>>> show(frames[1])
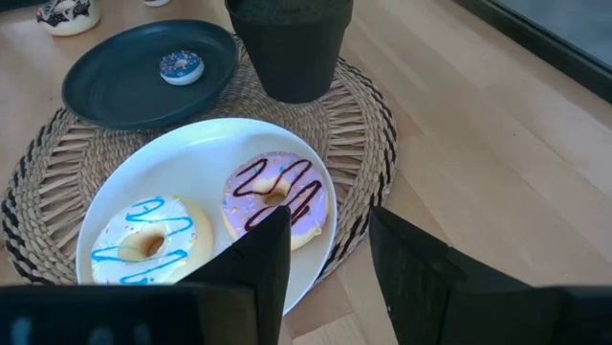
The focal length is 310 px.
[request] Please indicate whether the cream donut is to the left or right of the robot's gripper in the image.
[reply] Left
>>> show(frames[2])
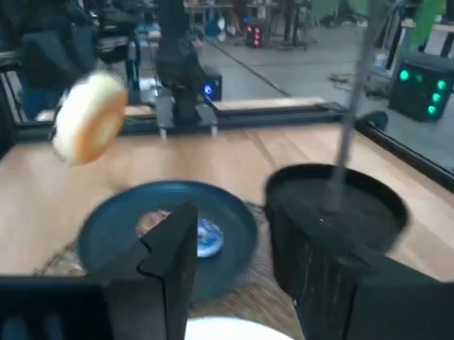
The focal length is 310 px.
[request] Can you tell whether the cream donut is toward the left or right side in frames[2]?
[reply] Left
